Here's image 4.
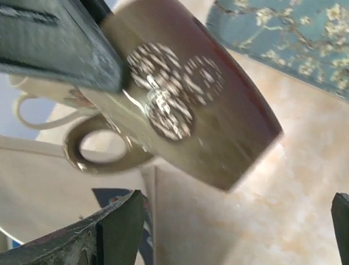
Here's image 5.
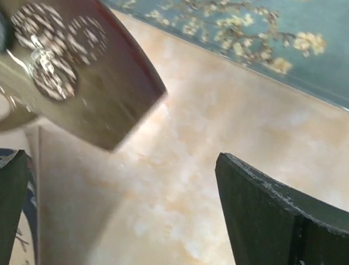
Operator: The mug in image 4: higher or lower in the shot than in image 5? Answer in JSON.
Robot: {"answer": "lower"}
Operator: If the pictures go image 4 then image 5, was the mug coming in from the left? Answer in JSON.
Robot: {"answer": "no"}
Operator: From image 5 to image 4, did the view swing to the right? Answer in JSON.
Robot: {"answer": "no"}
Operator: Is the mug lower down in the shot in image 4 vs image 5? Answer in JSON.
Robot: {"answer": "yes"}
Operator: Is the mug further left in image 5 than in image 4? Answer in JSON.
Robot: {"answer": "yes"}
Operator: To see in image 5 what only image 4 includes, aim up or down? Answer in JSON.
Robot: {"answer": "up"}
